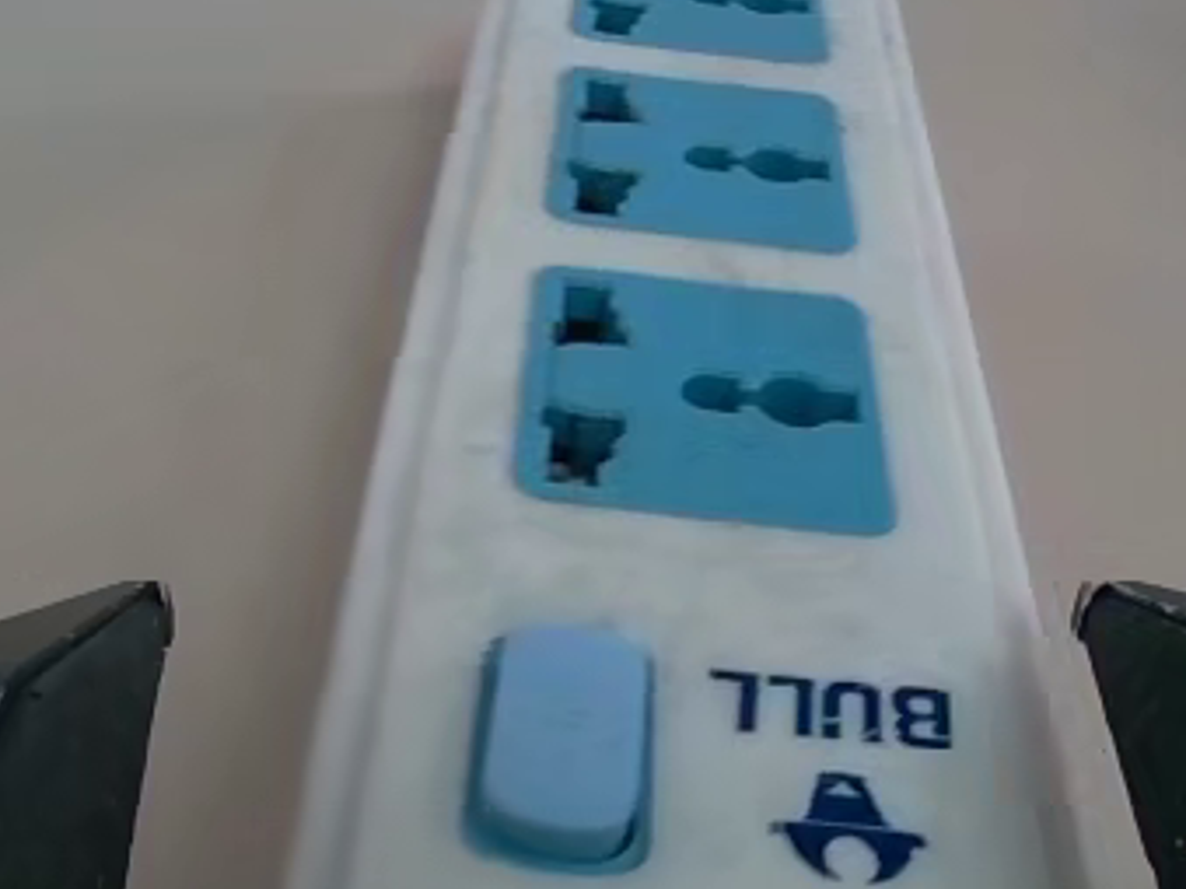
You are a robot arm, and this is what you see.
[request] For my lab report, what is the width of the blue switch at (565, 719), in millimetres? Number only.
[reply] 12
